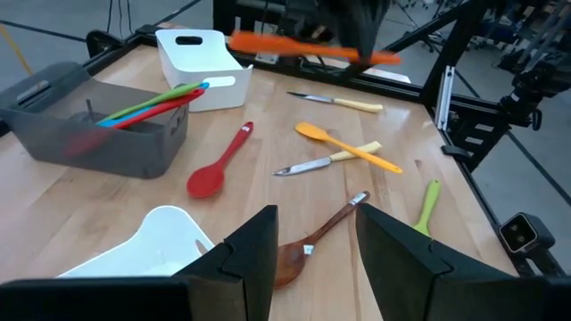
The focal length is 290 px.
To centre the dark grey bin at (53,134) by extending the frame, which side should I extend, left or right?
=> Left.
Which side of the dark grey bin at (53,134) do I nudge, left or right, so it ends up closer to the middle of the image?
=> Left.
